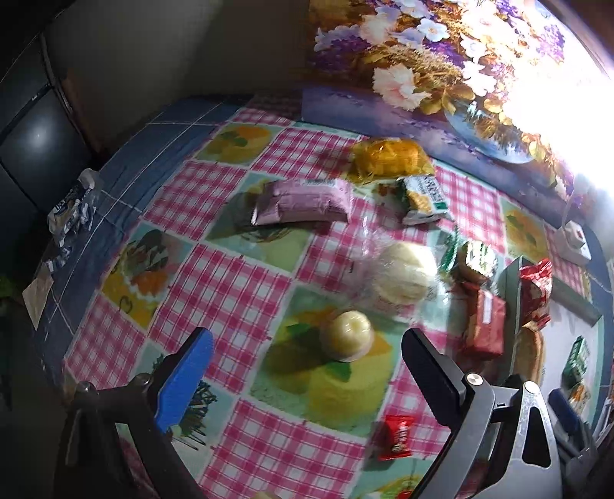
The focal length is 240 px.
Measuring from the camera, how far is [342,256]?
0.240m

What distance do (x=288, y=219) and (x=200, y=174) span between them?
0.582 feet

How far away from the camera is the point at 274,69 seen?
37.8 cm

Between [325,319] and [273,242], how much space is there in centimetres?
9.8

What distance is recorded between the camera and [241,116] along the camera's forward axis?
38.4 centimetres

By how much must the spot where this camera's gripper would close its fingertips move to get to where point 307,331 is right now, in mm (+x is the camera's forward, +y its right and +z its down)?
(77, 2, 26)

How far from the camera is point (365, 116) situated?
0.311 meters

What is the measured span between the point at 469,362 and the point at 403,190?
0.671ft

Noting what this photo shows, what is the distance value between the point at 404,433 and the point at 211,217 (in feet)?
1.007

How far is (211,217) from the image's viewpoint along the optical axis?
0.272m

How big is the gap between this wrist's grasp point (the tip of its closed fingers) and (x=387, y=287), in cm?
9.0

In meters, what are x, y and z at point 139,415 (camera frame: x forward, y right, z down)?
(0.046, -0.050, 0.046)

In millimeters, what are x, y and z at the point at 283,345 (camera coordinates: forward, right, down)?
(202, -20, 73)

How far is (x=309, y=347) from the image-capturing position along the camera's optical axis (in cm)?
20.1

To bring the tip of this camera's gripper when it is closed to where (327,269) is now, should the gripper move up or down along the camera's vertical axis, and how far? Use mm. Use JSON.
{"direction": "up", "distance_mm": 29}

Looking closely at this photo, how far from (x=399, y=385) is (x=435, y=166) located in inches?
12.10

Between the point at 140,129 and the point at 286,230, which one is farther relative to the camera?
the point at 140,129

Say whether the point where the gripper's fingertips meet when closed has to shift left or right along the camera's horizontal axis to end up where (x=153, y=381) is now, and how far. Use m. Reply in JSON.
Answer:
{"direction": "left", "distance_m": 0.053}

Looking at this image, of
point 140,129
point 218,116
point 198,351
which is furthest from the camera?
point 140,129

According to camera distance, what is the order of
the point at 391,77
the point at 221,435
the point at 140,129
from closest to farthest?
the point at 221,435
the point at 391,77
the point at 140,129

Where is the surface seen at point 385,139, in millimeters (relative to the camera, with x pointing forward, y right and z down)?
(256, 100, -156)

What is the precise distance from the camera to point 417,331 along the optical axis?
99mm

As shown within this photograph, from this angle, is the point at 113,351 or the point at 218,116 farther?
the point at 218,116

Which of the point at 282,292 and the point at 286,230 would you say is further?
the point at 286,230

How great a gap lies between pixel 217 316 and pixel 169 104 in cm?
66.8

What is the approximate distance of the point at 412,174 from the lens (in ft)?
0.897

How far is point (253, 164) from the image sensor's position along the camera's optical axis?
12.24 inches
